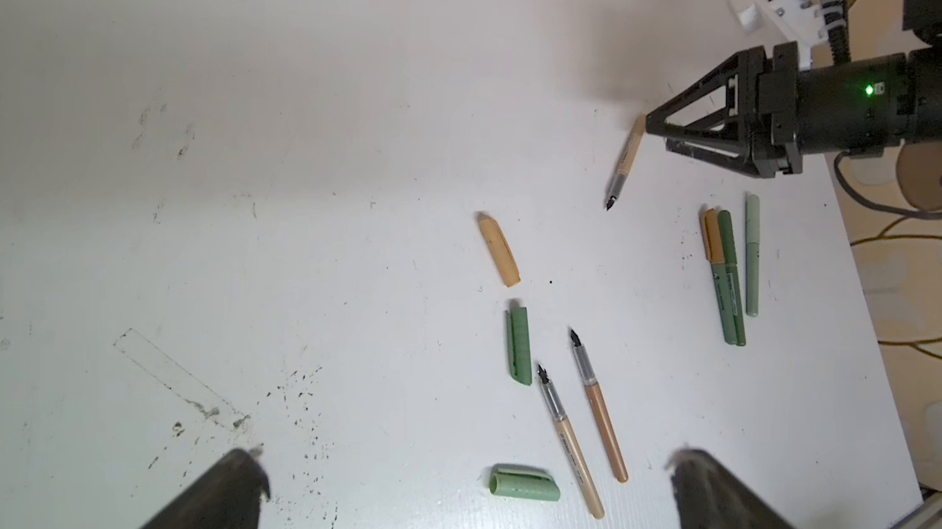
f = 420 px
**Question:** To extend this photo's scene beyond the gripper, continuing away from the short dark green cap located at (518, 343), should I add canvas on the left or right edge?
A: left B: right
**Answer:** A

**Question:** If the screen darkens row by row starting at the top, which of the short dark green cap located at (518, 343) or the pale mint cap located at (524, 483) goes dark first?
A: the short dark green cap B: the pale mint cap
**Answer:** A

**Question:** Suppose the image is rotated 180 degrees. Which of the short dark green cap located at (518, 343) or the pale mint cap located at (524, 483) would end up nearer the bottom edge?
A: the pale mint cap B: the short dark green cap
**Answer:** B

